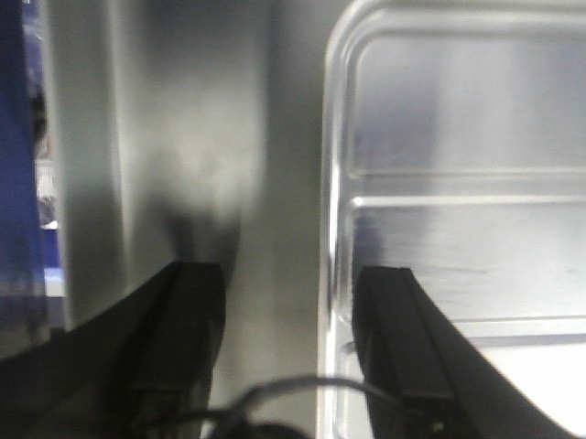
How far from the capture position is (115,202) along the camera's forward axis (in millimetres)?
124

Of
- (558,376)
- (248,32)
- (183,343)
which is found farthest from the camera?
(558,376)

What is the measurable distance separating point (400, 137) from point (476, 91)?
23mm

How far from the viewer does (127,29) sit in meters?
0.115

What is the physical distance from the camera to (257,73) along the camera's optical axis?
4.66 inches

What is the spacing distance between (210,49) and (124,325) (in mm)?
71

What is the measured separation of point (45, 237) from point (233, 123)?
0.215 feet

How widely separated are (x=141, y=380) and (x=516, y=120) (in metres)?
0.112

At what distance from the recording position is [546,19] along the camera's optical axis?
11.9 centimetres

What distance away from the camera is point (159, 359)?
8.0cm

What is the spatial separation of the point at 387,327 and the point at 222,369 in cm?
6.6

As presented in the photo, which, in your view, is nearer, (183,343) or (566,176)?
(183,343)

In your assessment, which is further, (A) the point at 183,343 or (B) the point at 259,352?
(B) the point at 259,352

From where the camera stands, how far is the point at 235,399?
13.8 cm

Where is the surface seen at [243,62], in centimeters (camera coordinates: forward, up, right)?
(11.8, 3.6, -1.0)

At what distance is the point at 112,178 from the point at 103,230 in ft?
0.048

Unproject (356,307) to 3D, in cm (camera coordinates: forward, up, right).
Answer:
(11.4, -2.7, 1.9)

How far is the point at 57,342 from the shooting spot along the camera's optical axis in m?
0.076

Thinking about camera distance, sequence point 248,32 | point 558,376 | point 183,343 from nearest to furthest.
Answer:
point 183,343 < point 248,32 < point 558,376

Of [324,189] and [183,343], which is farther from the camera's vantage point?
[324,189]

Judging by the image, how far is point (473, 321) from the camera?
136 millimetres

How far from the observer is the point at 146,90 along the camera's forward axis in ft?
0.389

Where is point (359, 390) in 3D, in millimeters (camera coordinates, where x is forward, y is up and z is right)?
(129, -54, 22)
